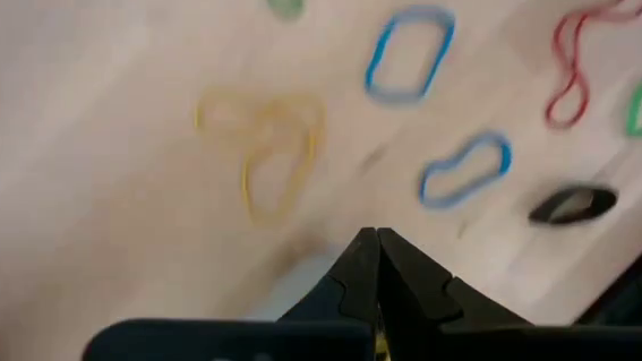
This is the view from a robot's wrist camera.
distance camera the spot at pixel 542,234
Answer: Roughly 0.280 m.
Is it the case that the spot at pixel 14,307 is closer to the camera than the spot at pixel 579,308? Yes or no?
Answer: yes
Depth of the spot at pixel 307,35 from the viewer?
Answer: It's about 0.224 m away.
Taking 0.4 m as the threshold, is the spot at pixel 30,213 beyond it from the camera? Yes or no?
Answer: no
